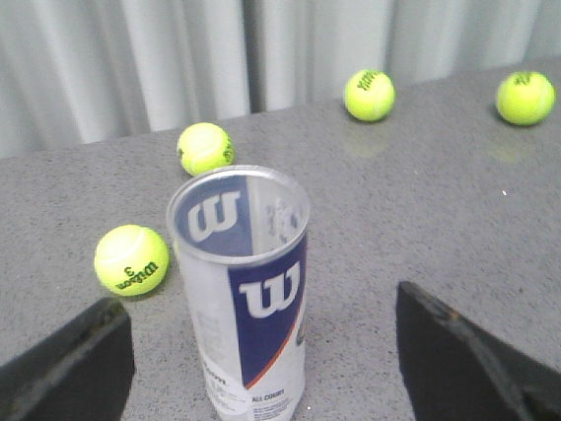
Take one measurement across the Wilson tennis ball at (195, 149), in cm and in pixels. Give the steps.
Real span ~ 6.4 cm
Edges: (177, 155), (229, 138)
Apparent span = sqrt((229 - 177)**2 + (155 - 138)**2) = 55 px
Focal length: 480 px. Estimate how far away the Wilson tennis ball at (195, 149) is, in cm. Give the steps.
Depth = focal length * real span / apparent span = 480 * 6.4 / 55 = 55.9 cm
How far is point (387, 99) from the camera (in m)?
0.637
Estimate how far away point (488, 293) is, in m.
0.455
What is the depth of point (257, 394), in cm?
31.7
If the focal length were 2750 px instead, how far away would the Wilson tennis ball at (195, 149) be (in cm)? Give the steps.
Depth = focal length * real span / apparent span = 2750 * 6.4 / 55 = 320.0 cm
